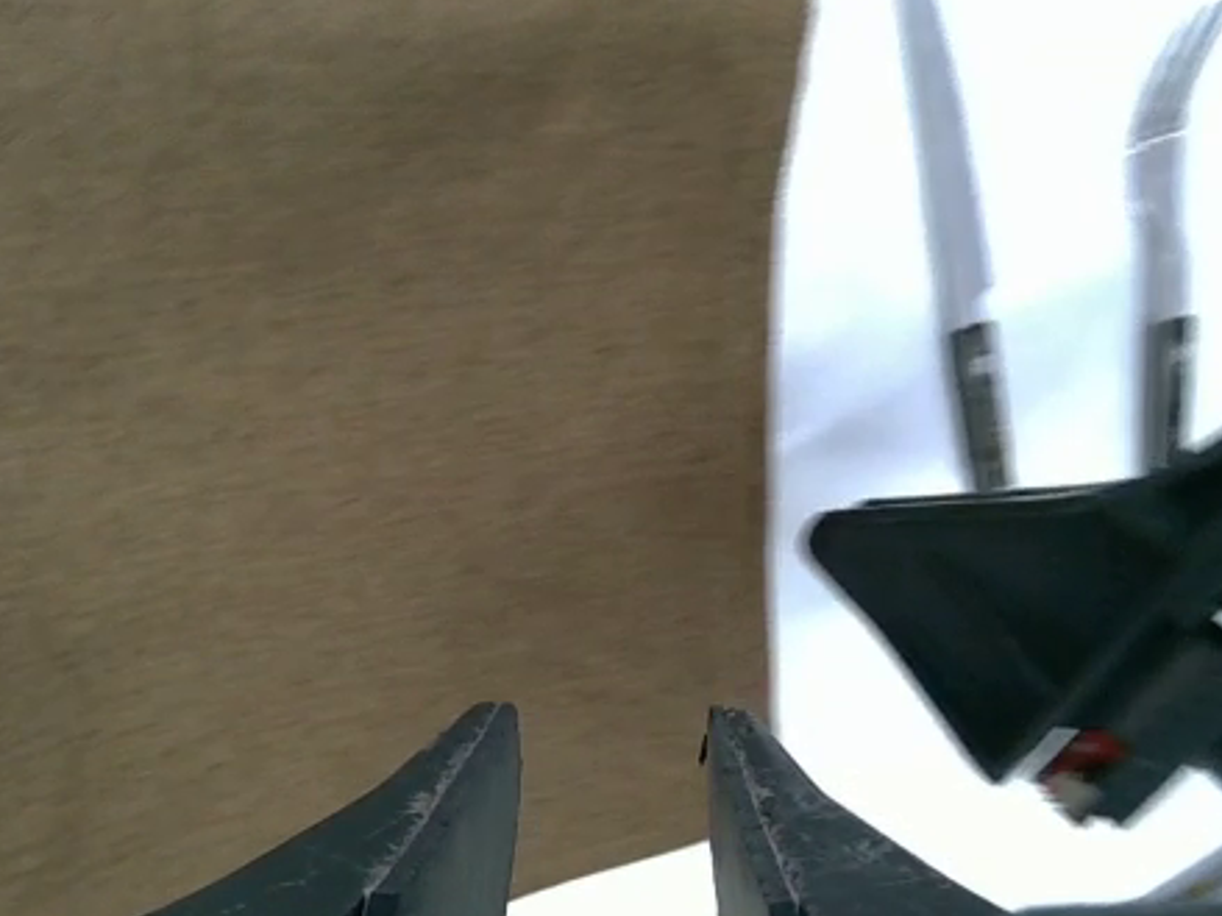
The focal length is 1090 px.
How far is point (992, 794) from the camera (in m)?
0.420
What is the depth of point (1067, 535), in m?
0.230
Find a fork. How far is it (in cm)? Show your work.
Position in the image: (1162, 109)
Opposite edges: (1138, 457), (1185, 20)
Size in the image = √((1185 - 1138)² + (457 - 20)²) = 440 px
Actual size ≈ 14.3 cm
Distance from the camera = focal length × actual size / size in the image = 1090 × 14.3 / 440 = 35.4 cm
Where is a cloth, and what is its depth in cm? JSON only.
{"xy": [265, 318], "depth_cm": 23.9}
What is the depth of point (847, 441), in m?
0.330
